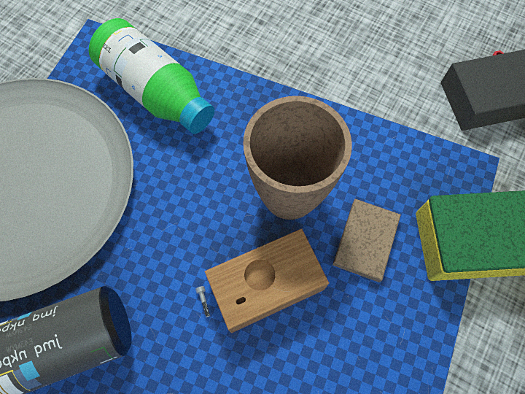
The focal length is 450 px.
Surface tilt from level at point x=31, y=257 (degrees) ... 0
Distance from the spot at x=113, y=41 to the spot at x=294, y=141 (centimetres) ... 18.5
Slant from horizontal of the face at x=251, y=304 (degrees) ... 0
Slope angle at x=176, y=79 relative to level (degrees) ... 29
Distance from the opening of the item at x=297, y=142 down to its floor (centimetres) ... 9.5
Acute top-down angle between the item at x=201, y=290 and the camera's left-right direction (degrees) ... 71
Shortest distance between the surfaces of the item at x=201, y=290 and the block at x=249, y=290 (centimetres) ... 0.6
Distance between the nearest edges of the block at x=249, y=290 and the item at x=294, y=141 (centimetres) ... 1.2
